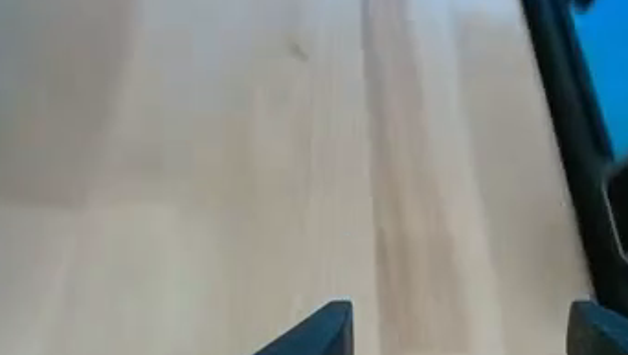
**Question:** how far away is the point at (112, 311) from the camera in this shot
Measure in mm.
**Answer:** 184 millimetres from the camera.

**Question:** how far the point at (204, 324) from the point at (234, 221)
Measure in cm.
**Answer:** Somewhere around 3.8 centimetres.

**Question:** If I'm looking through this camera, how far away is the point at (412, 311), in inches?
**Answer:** 8.1 inches or so.

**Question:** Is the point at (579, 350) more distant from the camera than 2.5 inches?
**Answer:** yes

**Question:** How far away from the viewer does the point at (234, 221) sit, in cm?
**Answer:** 21.0 centimetres from the camera.

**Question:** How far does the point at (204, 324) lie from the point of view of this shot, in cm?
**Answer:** Roughly 18.8 centimetres from the viewpoint.

